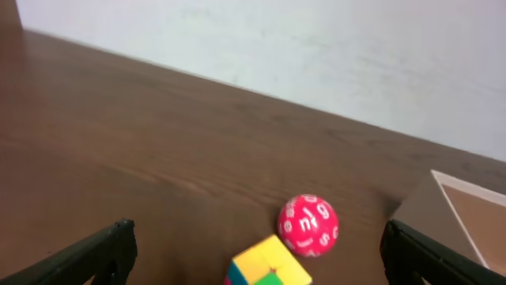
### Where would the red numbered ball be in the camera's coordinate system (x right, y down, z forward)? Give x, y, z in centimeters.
(5.3, 7.7, 25.0)

